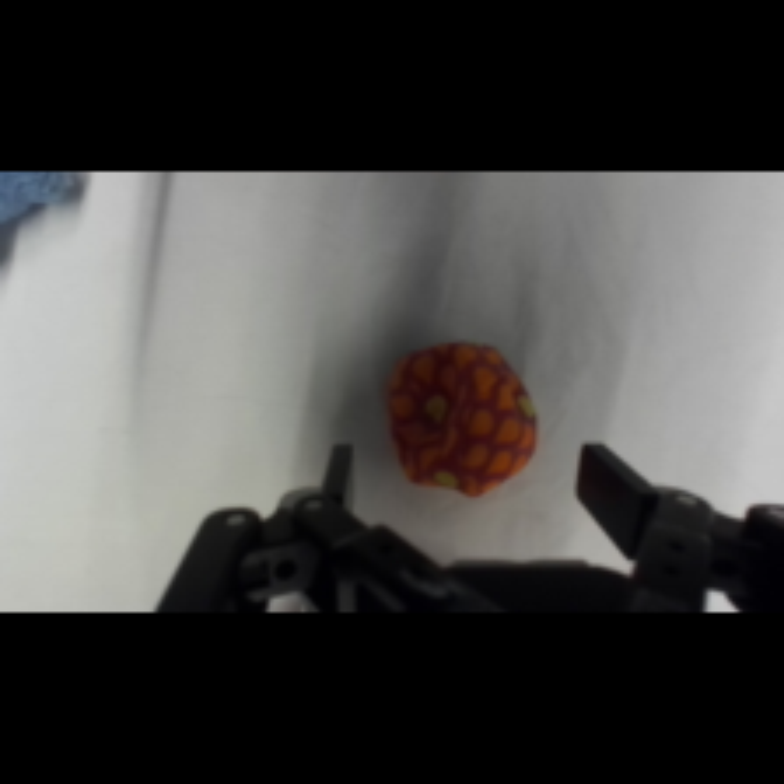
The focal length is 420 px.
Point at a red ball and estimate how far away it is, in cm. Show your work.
Location: (460, 418)
Endpoints: (463, 344), (463, 491)
Apparent size = 491 − 344 = 147 px
Actual size ≈ 5.9 cm
Distance = focal length × actual size ÷ apparent size = 420 × 5.9 ÷ 147 = 16.9 cm
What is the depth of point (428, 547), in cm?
22.7
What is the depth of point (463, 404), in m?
0.164
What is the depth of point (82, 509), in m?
0.214
